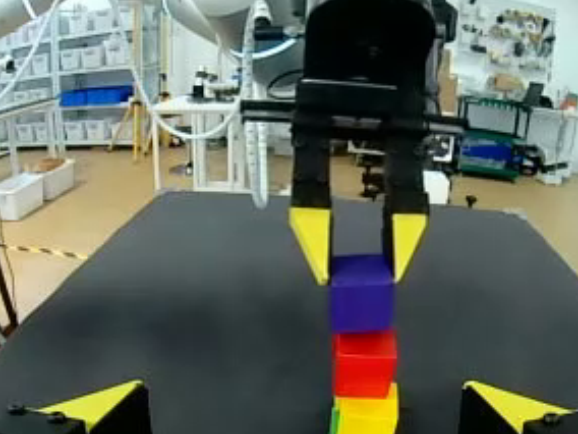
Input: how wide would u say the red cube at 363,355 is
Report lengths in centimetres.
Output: 3.1
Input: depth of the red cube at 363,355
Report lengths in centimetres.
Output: 20.8
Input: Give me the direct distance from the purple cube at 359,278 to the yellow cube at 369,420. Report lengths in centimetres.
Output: 7.5
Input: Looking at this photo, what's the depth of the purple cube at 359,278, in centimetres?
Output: 21.0
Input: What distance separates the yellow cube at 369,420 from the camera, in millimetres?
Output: 208
